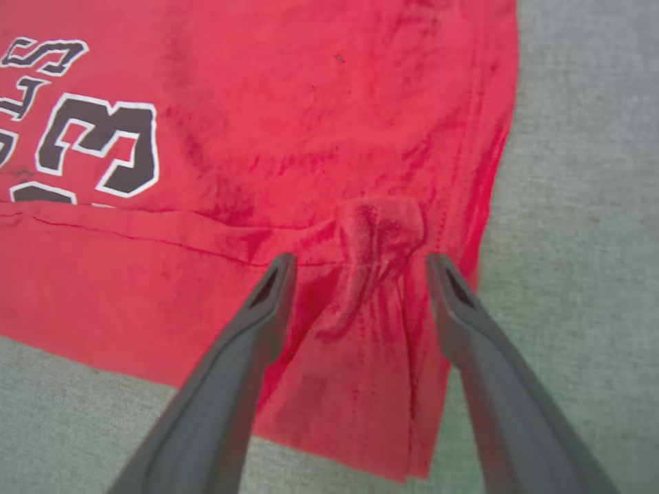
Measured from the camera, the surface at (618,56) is 12.0 centimetres away.
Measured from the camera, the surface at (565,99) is 12.0 centimetres away.
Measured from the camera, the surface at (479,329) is 7.6 centimetres away.
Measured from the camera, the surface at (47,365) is 15.4 centimetres away.
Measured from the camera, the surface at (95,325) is 14.3 centimetres away.
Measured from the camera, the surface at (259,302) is 8.9 centimetres away.
